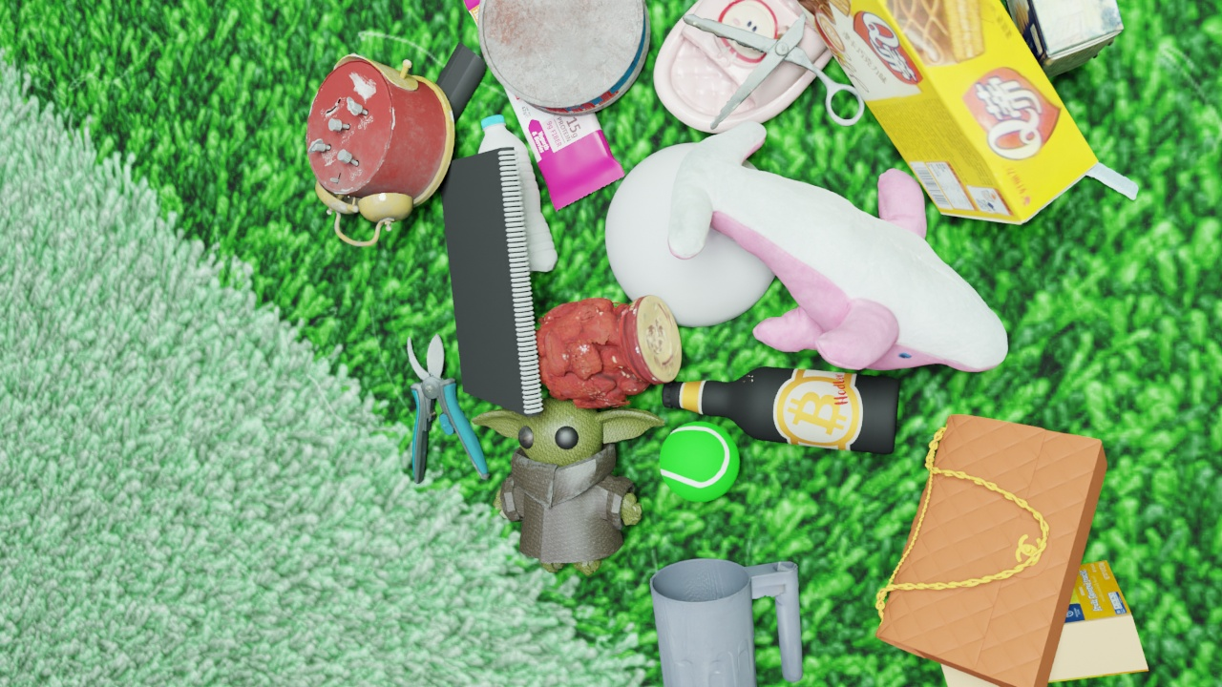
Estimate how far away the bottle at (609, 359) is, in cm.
70.9
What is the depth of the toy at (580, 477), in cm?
75.4
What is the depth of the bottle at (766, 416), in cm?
68.8
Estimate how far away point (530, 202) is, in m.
0.720
